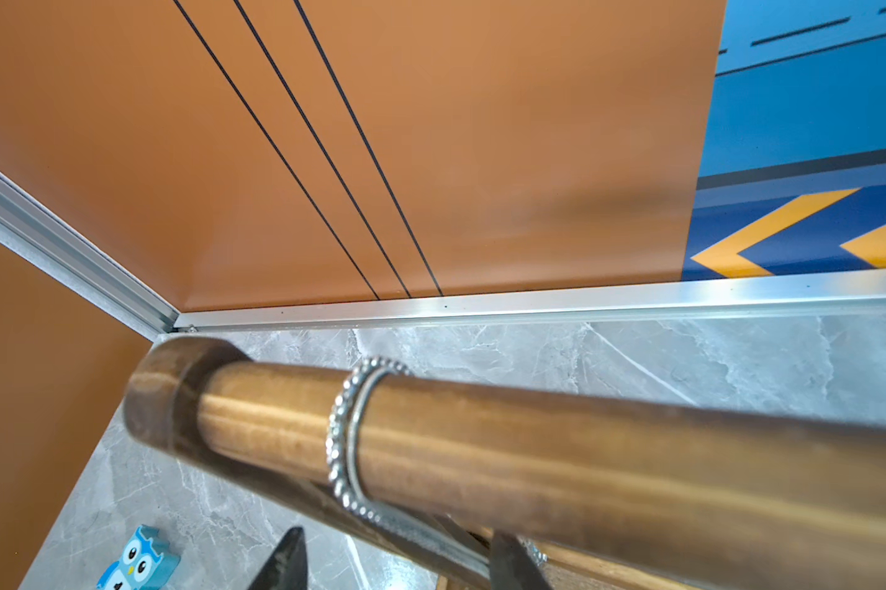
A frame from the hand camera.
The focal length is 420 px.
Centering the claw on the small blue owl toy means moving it 22 cm to the left and 25 cm down.
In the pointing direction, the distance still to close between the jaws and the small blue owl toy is 15 cm.
